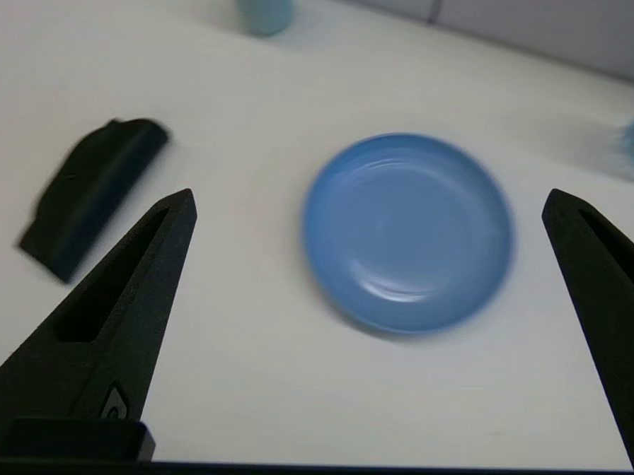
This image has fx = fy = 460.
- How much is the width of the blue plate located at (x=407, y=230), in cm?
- 20.5 cm
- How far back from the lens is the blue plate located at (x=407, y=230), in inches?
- 18.1 in
